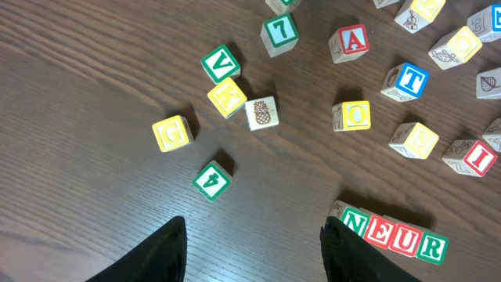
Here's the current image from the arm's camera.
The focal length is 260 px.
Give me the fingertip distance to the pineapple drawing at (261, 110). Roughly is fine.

About 18 centimeters.

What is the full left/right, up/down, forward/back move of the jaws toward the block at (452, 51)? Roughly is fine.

Move the gripper 22 centimeters right, 4 centimeters up and 22 centimeters forward.

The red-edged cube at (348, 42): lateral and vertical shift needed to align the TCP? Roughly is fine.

10 centimeters right and 5 centimeters up should do it.

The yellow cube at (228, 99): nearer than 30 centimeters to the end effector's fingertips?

yes

